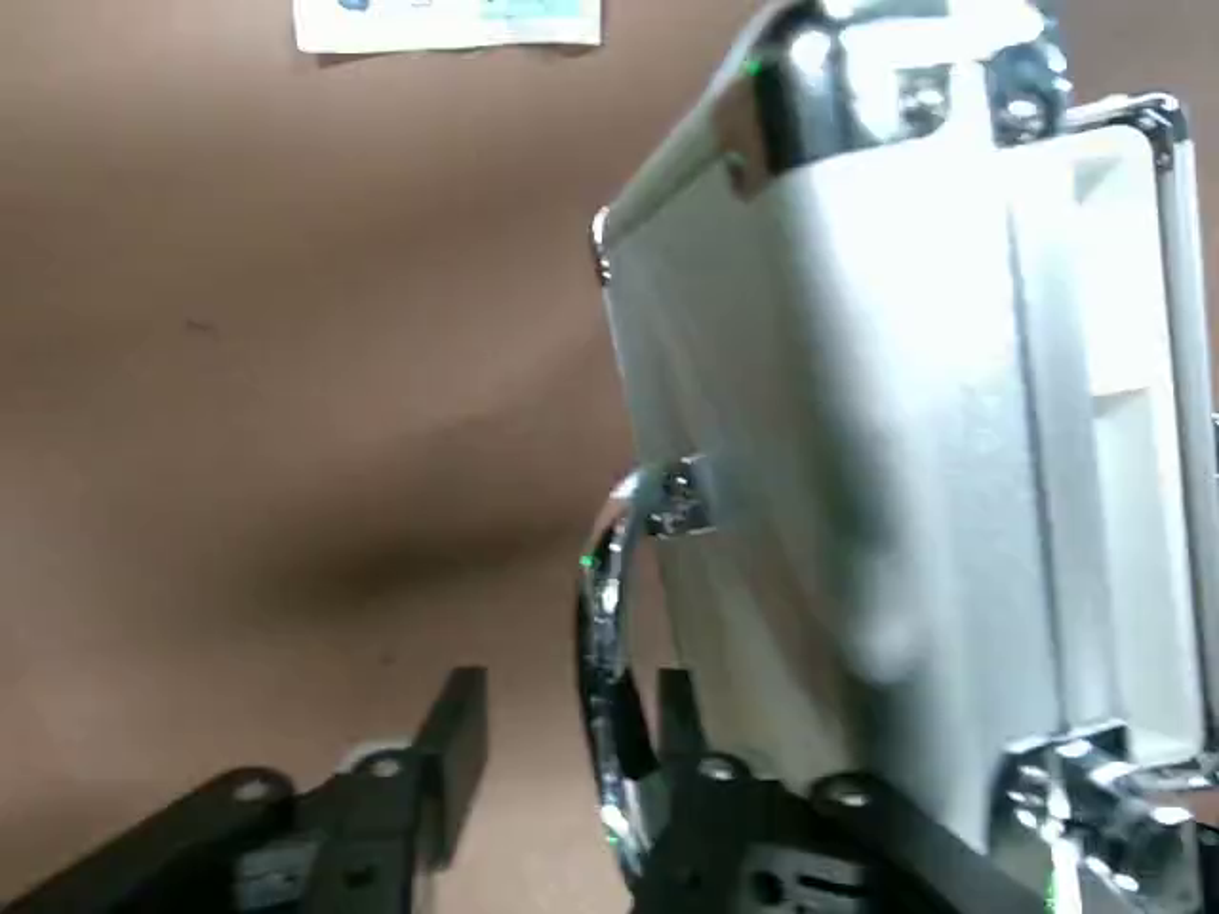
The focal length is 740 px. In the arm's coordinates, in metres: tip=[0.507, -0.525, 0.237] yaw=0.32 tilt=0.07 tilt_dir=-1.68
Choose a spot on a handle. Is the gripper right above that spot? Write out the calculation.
Handle: at (606, 638)
Going straight down, the gripper lands at: (573, 707)
Error right in the image ≈ 0.008 m
Error up in the image ≈ 0.017 m
Image right, in the arm's axes = (cos(yaw), sin(yaw)) = (cos(0.32), sin(0.32)) = (0.949, 0.315)
Image up, in the arm's axes = (-sin(yaw), cos(yaw)) = (-0.315, 0.949)
Move = error right · image right + error up · image up = 0.008 · (0.949, 0.315) + 0.017 · (-0.315, 0.949) = (0.002, 0.019) m
Target = tip + move = (0.507, -0.525) + (0.002, 0.019) = (0.509, -0.506) m
Distance to move = √(0.002² + 0.019²) = 0.019 m
Lined up (within 0.02 m)? 0.019 < 0.02, so yes
